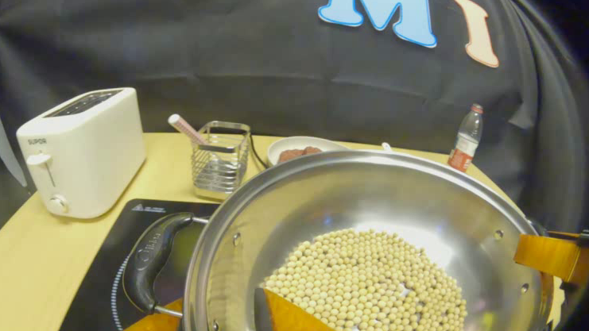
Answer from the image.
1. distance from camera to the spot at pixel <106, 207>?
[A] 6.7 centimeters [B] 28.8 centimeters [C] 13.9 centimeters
[B] 28.8 centimeters
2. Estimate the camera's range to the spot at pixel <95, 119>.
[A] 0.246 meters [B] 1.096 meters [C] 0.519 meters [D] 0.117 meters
[A] 0.246 meters
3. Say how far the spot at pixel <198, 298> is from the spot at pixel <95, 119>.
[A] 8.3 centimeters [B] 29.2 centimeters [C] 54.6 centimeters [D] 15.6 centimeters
[B] 29.2 centimeters
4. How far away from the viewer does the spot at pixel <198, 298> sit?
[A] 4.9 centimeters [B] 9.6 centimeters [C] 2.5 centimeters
[B] 9.6 centimeters
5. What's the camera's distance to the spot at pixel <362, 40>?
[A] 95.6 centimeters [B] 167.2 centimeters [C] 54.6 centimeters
[C] 54.6 centimeters
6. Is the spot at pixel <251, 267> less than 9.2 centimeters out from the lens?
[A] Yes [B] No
[B] No
